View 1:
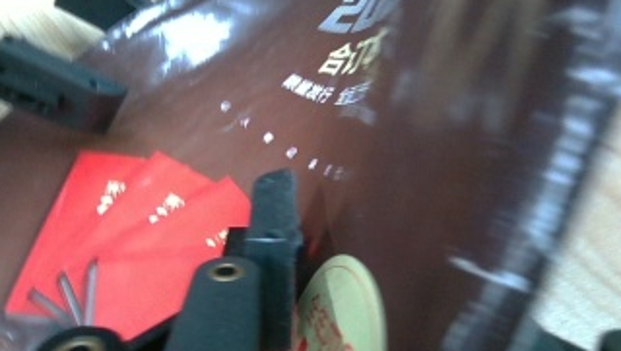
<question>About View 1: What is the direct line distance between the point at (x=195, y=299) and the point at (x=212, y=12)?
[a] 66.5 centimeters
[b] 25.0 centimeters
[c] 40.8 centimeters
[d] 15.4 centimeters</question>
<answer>[d]</answer>
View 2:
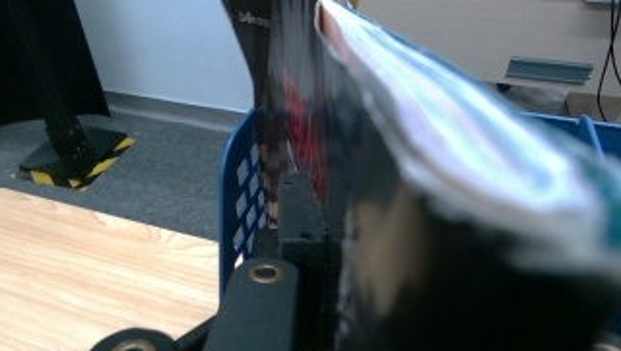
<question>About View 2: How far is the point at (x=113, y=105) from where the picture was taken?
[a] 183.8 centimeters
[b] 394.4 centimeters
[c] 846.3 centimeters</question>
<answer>[a]</answer>
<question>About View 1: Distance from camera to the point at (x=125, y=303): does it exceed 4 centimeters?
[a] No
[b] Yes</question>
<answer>[b]</answer>
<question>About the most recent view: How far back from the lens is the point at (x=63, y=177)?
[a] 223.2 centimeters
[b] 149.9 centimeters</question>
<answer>[b]</answer>
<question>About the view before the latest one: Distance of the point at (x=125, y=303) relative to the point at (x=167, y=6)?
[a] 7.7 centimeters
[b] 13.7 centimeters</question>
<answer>[b]</answer>
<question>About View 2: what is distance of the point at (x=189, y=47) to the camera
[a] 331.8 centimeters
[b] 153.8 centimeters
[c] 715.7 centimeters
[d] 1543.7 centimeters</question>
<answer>[b]</answer>
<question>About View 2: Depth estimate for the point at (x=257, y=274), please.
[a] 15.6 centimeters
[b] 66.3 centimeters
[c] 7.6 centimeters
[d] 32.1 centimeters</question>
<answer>[c]</answer>
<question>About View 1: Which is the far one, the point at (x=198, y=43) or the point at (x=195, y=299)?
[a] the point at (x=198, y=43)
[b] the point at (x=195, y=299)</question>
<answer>[a]</answer>
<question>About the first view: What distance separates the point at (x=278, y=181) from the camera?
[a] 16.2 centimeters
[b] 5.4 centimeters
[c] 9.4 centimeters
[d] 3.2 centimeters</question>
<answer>[c]</answer>
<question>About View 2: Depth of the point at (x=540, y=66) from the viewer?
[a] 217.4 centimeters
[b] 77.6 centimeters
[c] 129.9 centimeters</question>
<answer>[c]</answer>
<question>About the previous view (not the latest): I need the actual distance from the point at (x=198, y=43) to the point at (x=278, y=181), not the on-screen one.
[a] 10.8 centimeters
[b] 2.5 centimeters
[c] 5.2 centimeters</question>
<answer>[a]</answer>
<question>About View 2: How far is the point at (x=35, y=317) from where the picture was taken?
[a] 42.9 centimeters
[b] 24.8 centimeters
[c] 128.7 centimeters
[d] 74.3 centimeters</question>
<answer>[a]</answer>
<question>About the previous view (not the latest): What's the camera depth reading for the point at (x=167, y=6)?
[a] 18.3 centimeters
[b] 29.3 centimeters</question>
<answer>[a]</answer>
